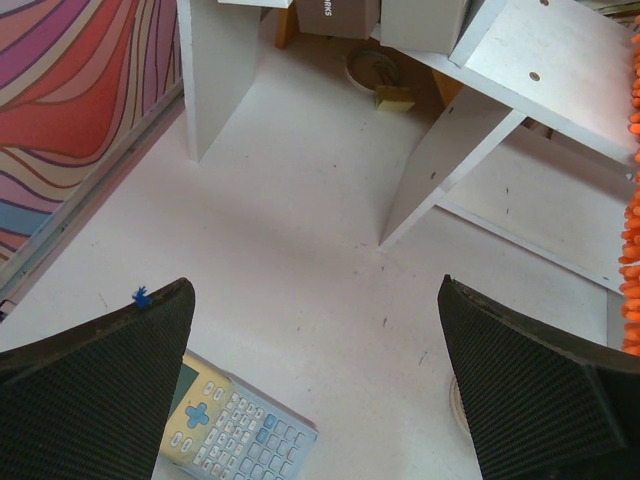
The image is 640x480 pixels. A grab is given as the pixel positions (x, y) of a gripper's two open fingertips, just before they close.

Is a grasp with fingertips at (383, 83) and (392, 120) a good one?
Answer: Yes

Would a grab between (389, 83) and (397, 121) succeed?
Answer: Yes

